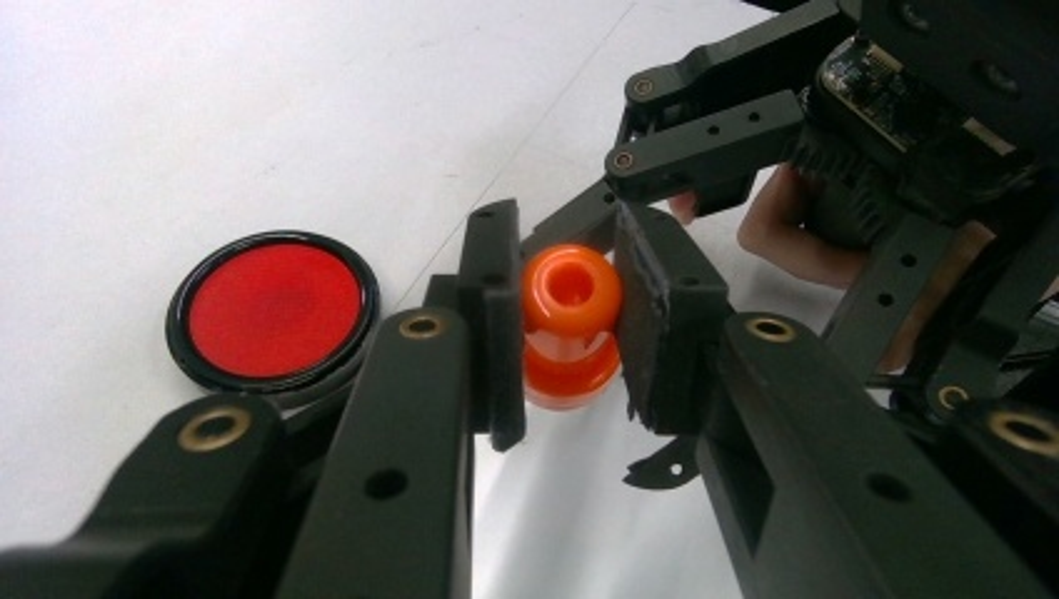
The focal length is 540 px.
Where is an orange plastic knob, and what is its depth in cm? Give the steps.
Position in the image: (570, 285)
Opposite edges: (571, 245), (571, 408)
Span in pixels = 408 - 245 = 163 px
Real span ≈ 3.4 cm
Depth = focal length * real span / span in pixels = 540 * 3.4 / 163 = 11.3 cm
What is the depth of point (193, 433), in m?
0.060
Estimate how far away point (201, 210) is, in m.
0.219
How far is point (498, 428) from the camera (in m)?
0.089
